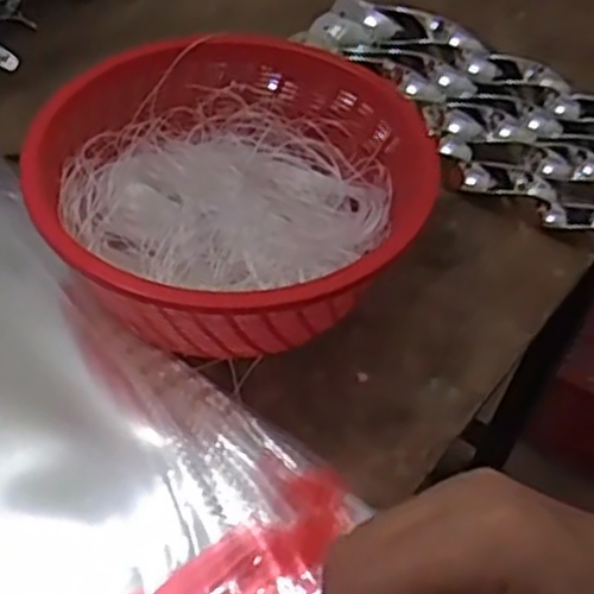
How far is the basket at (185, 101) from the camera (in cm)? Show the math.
Endpoints: (18, 181), (441, 181)
True size ~ 20.2 cm
Apparent size = 441 - 18 = 423 px
Focal length ~ 870 px
Distance from the camera = focal length * true size / apparent size = 870 * 20.2 / 423 = 41.5 cm
